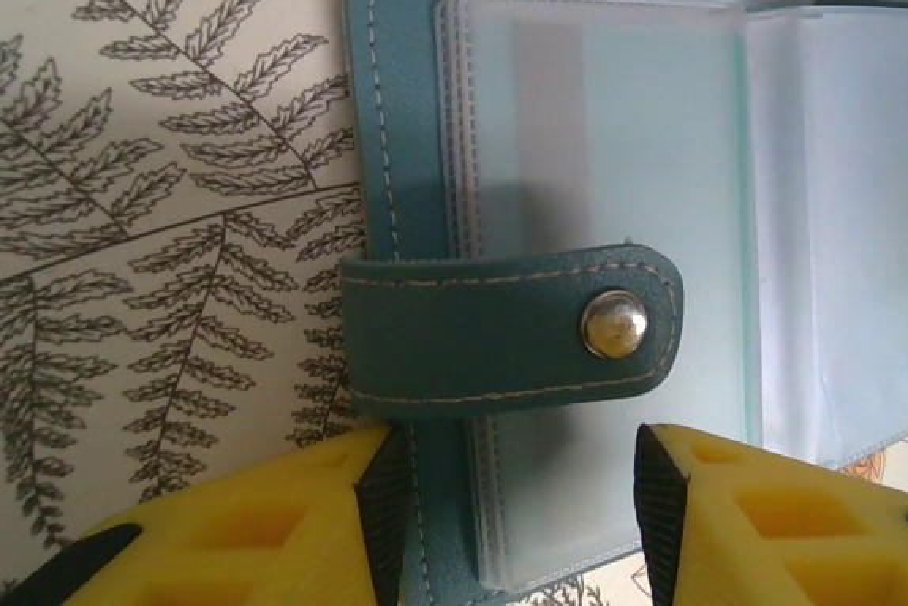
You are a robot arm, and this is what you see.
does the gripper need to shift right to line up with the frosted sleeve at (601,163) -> Yes.
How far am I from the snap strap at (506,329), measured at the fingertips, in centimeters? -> My estimate: 2.5 centimeters.
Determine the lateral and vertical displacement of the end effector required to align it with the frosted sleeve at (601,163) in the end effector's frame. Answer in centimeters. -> The gripper should go 1.3 centimeters to the right and 3.8 centimeters up.
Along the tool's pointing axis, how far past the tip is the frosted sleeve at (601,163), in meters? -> 0.025 meters or so.
